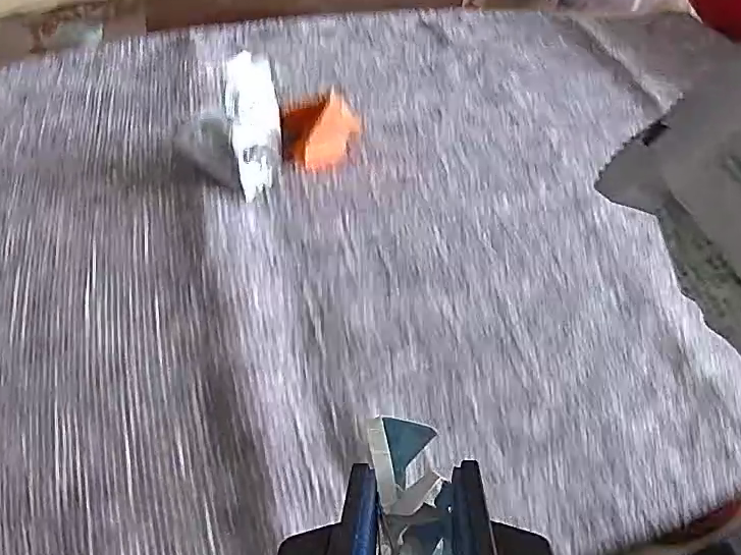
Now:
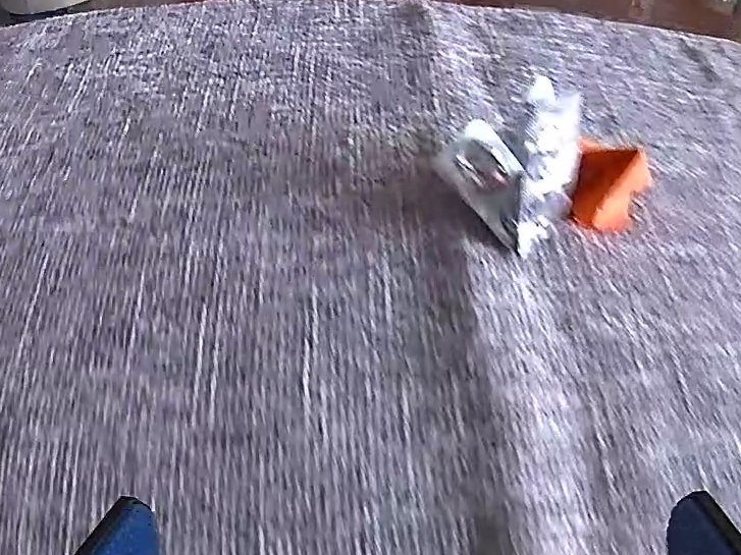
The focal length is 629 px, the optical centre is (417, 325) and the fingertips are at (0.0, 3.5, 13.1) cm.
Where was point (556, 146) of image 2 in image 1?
[250, 103]
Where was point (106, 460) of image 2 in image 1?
out of view
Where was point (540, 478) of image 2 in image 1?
[258, 344]
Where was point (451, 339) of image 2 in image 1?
[189, 260]
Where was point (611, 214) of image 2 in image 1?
[321, 154]
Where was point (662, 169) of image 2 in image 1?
[381, 117]
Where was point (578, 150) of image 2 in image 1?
[281, 108]
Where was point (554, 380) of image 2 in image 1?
[271, 275]
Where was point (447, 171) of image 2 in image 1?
[187, 146]
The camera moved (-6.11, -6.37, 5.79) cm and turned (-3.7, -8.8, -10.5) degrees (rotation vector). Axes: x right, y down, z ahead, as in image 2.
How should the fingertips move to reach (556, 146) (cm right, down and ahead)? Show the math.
Match in image 1: (250, 103)
Lens distortion: too large to triangulate
Depth by eye: about 21.0 cm
Right of the camera: about 4.8 cm
Down from the camera: about -6.2 cm
Offset = (right, down, depth) - fingertips = (4.8, -6.2, 21.0) - (0.0, 3.5, 13.1) = (4.8, -9.7, 7.9) cm
Would the fingertips close on that exact spot? no
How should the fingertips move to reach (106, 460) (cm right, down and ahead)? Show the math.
Match in image 1: out of view, so can't triangulate
Depth by eye: about 17.4 cm
Right of the camera: about -9.6 cm
Down from the camera: about 4.2 cm
Offset = (right, down, depth) - fingertips = (-9.6, 4.2, 17.4) - (0.0, 3.5, 13.1) = (-9.6, 0.7, 4.3) cm
Would the fingertips close on that exact spot? no
